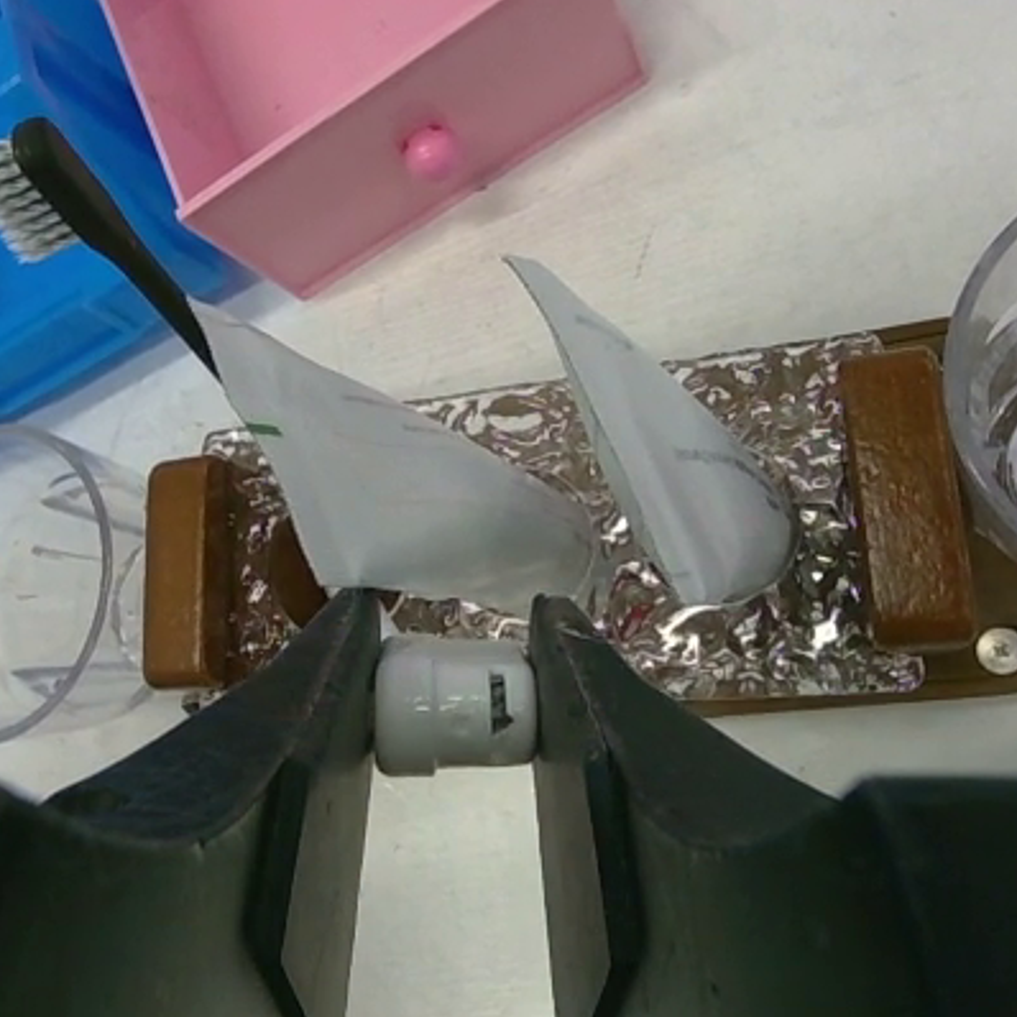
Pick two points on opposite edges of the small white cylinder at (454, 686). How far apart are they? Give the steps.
True size ≈ 1.6 cm
Endpoints: (454, 640), (454, 765)
Apparent size = 765 - 640 = 125 px
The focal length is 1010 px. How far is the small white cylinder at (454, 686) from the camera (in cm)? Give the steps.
Distance from the camera = focal length * true size / apparent size = 1010 * 1.6 / 125 = 12.9 cm
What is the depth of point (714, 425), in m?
0.162
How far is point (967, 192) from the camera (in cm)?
29.9
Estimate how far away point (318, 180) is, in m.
0.322
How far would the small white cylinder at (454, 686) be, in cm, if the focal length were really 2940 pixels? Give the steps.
Distance from the camera = focal length * true size / apparent size = 2940 * 1.6 / 125 = 37.6 cm
